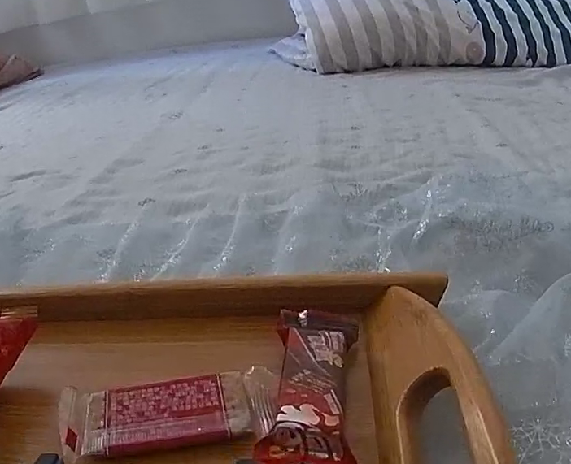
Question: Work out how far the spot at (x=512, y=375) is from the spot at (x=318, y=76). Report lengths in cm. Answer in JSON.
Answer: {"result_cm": 81.9}

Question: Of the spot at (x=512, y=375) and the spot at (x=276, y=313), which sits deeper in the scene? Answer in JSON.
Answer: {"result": "spot at (x=276, y=313)"}

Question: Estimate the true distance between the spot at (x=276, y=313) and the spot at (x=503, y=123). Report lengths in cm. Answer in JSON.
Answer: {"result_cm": 50.8}

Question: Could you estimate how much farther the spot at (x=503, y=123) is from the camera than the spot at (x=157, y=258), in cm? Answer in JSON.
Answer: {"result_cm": 31.6}

